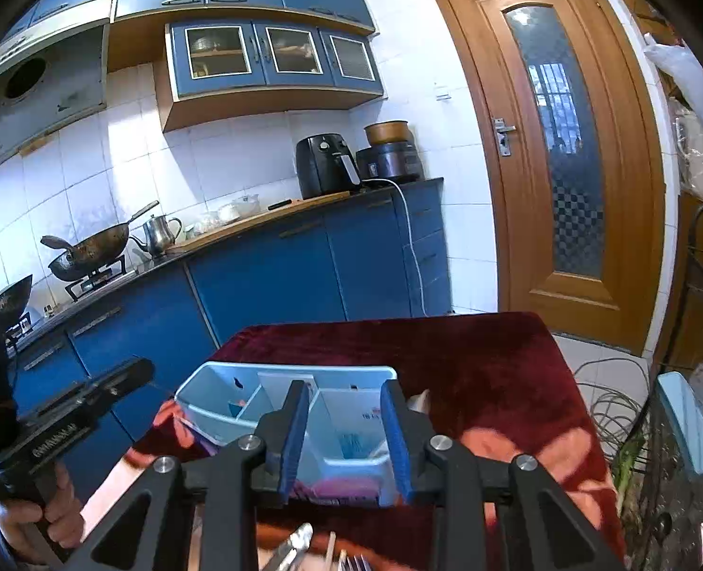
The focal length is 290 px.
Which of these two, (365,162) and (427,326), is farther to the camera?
(365,162)

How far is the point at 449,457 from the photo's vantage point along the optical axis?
0.07 m

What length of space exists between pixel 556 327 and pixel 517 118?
39.26 inches

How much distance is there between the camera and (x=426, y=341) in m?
0.41

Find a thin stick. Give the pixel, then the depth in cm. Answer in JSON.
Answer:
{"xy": [329, 564], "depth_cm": 14.2}

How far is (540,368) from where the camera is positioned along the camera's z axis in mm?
292

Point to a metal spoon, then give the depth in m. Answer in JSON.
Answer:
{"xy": [290, 550], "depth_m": 0.154}

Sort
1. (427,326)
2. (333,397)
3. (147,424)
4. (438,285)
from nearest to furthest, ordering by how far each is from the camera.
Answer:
1. (333,397)
2. (427,326)
3. (147,424)
4. (438,285)

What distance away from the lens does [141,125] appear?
2.800 ft

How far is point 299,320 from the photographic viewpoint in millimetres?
928

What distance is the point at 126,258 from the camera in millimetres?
902

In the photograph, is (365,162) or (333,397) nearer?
(333,397)

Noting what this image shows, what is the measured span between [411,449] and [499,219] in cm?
140.3

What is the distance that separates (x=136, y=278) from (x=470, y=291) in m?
1.51

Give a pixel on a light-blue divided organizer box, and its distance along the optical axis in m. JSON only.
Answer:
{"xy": [214, 393], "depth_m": 0.254}

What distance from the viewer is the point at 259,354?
0.47m

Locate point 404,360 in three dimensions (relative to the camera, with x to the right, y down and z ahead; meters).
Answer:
(0.073, 0.100, 0.382)

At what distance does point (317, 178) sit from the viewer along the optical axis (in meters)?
1.16

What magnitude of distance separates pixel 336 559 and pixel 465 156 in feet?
4.87

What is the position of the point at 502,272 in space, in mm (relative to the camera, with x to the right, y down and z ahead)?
(759, -80, 1327)
